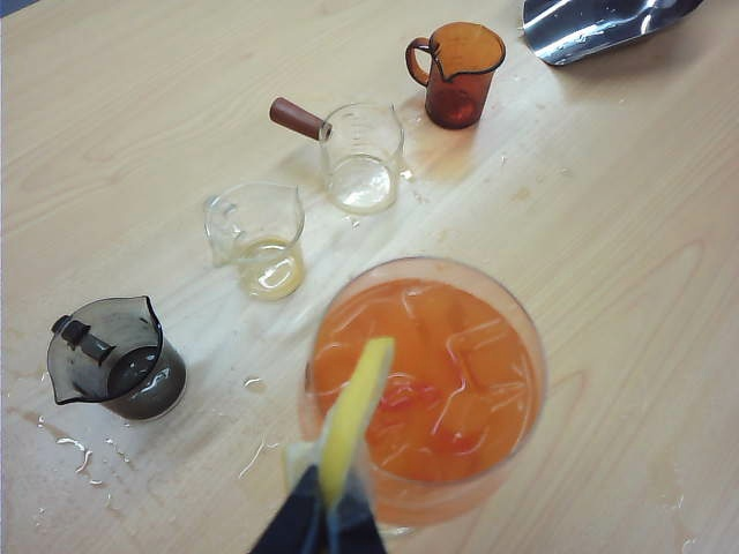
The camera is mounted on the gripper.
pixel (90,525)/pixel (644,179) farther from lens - Pixel (644,179)
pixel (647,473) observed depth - 32.3 cm
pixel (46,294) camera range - 36.0 cm
